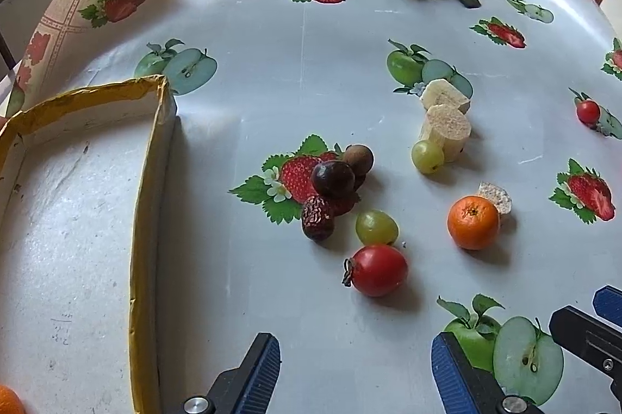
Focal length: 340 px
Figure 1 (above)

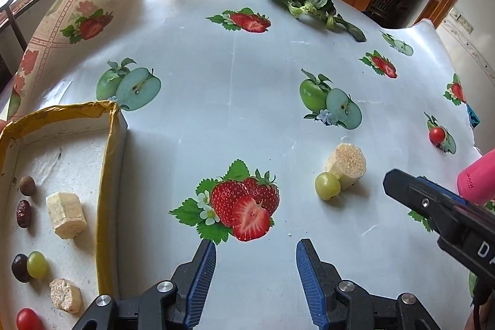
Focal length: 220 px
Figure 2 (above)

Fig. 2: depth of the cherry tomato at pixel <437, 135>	25.8 cm
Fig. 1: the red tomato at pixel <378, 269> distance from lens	18.1 cm
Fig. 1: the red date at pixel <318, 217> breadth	2.0 cm
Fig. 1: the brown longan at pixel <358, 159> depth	22.2 cm
